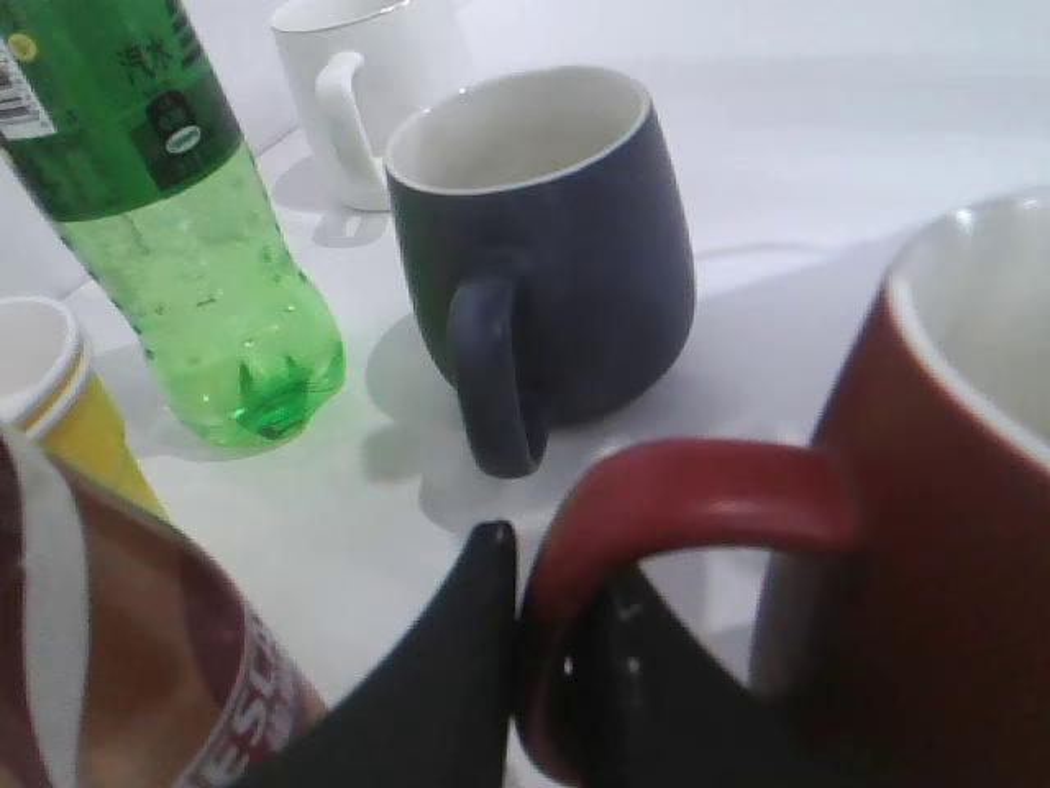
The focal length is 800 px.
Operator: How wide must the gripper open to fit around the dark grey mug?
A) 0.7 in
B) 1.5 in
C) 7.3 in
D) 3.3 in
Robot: D) 3.3 in
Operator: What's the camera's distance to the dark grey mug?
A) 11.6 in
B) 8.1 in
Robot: B) 8.1 in
